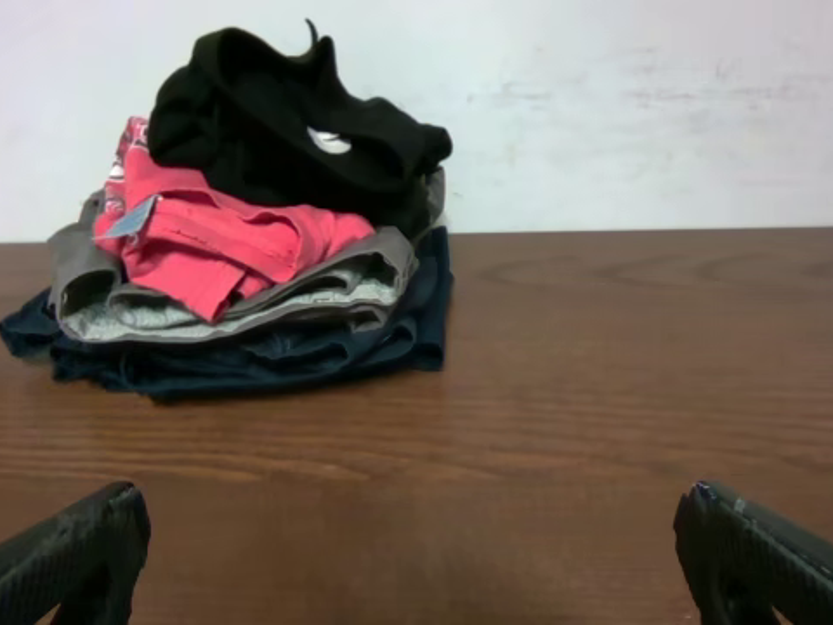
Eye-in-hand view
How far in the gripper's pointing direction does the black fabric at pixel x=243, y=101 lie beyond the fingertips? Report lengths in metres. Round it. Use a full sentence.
Projected onto the approach axis, the distance from the fingertips to the black fabric at pixel x=243, y=101 comes to 0.28 metres.
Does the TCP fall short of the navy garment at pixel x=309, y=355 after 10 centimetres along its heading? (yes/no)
Yes
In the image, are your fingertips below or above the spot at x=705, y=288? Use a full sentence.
In the image, the fingertips are below the spot at x=705, y=288.
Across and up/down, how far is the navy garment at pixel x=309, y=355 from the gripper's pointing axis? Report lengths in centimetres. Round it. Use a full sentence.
To line the gripper up with the navy garment at pixel x=309, y=355 in its own frame, it should move 7 centimetres to the left and 11 centimetres down.
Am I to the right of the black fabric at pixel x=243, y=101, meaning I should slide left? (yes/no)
Yes
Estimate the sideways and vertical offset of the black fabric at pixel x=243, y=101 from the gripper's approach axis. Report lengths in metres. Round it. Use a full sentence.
The in-plane displacement from the gripper axis to the black fabric at pixel x=243, y=101 amounts to 0.10 metres to the left and 0.04 metres up.
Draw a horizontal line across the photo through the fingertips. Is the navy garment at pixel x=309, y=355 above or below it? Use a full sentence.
The navy garment at pixel x=309, y=355 appears above the fingertips in the photo.
